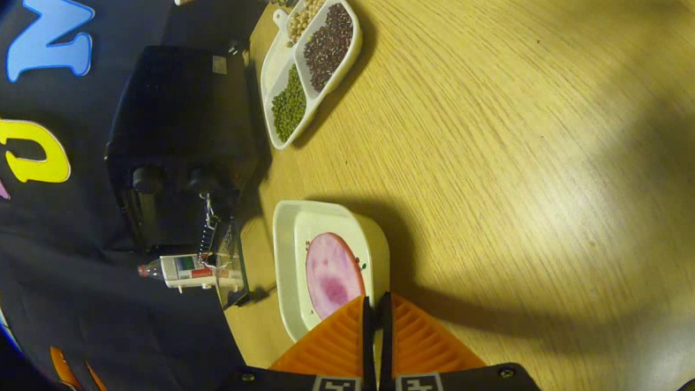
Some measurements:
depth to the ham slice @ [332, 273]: 18.3 centimetres.
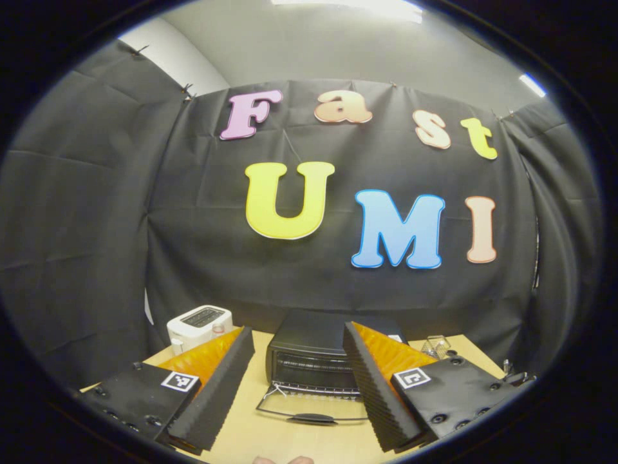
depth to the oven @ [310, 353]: 38.6 centimetres.
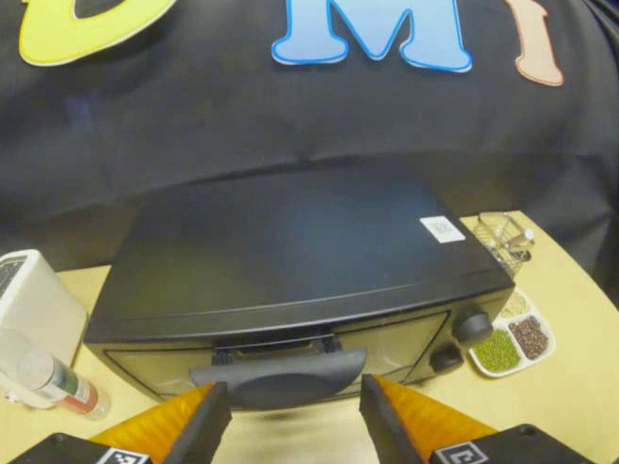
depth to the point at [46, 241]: 49.7 centimetres.
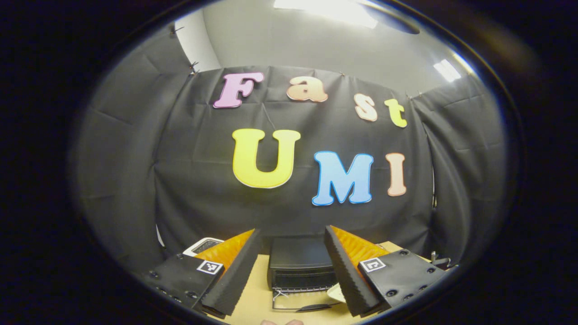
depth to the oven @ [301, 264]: 36.8 centimetres.
